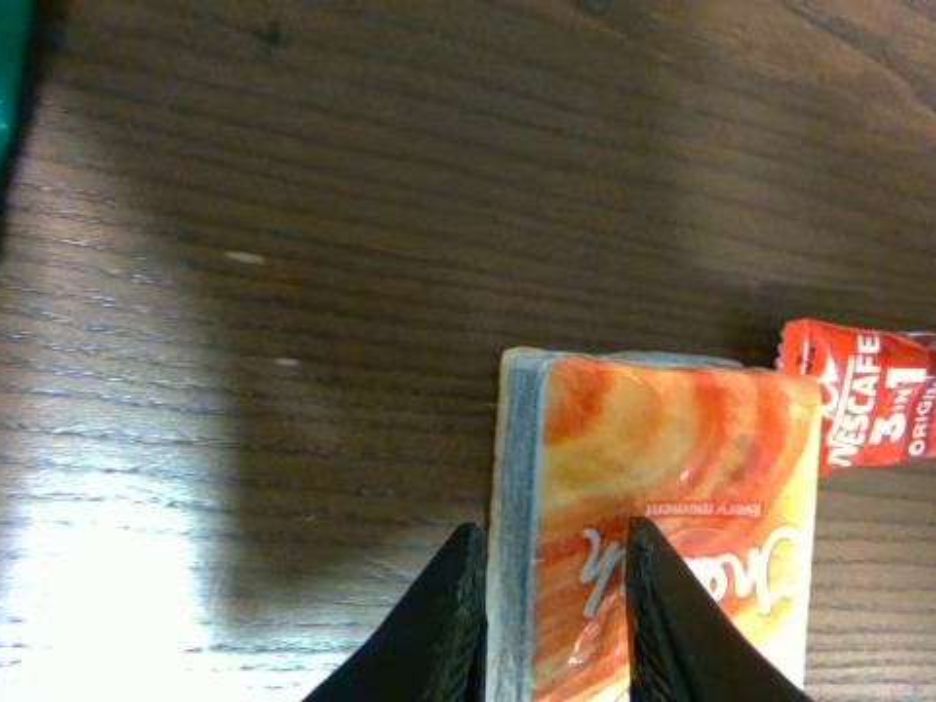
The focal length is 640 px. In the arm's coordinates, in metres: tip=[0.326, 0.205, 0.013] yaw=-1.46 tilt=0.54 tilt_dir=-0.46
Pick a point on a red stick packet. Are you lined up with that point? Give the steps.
Red stick packet: pixel (927, 392)
Spot straight below the gripper: (544, 580)
Offset right in the picture ~ 0.086 m
Offset up in the picture ~ 0.027 m
Picture right, in the arm's axes = (cos(yaw), sin(yaw)) = (cos(-1.46), sin(-1.46)) = (0.111, -0.994)
Picture up, in the arm's axes = (-sin(yaw), cos(yaw)) = (0.994, 0.111)
Move = offset right * picture right + offset up * picture up = 0.086 * (0.111, -0.994) + 0.027 * (0.994, 0.111) = (0.036, -0.082) m
New position = tip + move = (0.326, 0.205) + (0.036, -0.082) = (0.362, 0.123) m
Length of the move = sqrt(0.036**2 + (-0.082)**2) = 0.090 m
Lined up (within 0.02 m)? 0.090 >= 0.02, so no
